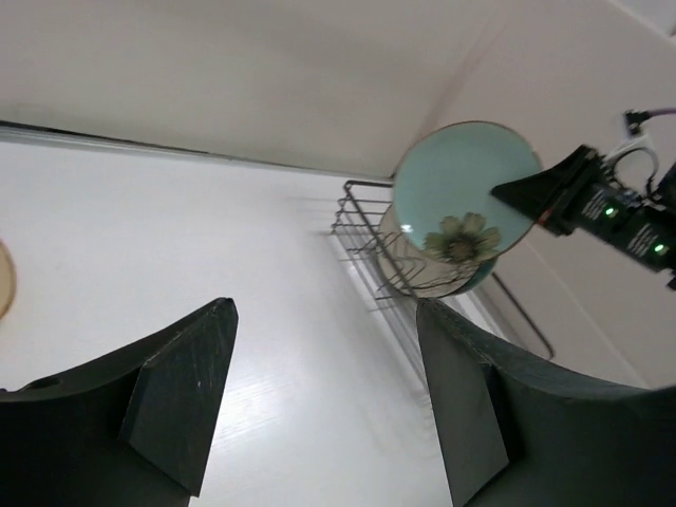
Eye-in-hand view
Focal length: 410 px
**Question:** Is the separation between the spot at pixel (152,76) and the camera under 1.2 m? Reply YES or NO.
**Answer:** YES

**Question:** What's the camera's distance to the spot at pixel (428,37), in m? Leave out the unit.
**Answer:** 0.814

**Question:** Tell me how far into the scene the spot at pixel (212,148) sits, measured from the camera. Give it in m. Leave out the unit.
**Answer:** 0.777

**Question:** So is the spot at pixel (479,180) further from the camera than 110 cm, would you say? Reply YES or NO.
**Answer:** NO

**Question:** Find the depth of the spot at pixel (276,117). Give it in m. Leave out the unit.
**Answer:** 0.793

